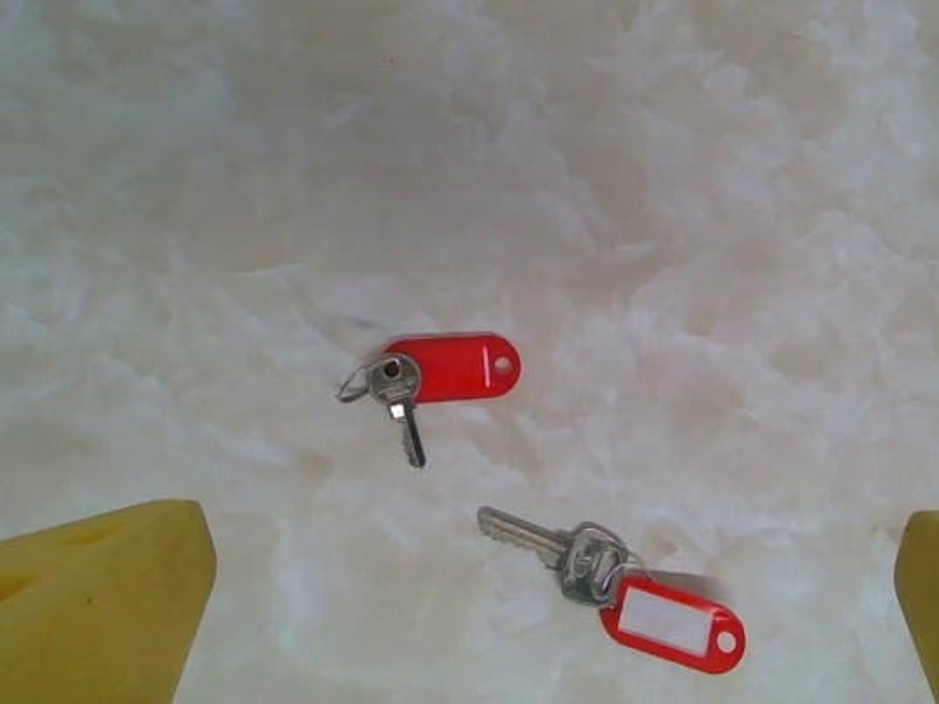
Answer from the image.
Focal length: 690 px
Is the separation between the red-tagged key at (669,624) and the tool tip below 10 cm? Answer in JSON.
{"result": false}
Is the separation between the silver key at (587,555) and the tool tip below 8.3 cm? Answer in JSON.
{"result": false}
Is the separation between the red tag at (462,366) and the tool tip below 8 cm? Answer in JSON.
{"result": false}
